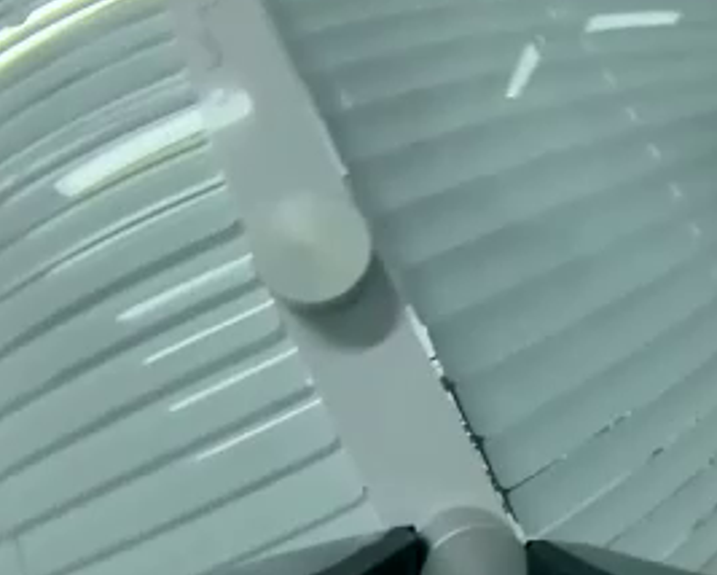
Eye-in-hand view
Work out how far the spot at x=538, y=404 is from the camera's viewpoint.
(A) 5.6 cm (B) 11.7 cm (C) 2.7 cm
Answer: (B)
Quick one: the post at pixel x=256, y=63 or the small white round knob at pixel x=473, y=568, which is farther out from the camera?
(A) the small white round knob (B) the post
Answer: (B)
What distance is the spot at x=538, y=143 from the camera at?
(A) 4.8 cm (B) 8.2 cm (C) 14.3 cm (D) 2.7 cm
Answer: (C)
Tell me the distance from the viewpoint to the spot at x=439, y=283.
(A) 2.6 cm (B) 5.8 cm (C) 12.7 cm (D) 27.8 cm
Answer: (C)
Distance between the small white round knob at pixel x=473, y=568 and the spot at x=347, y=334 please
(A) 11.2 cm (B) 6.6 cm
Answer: (B)
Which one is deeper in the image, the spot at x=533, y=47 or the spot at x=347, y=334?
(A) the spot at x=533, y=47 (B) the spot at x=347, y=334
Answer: (A)
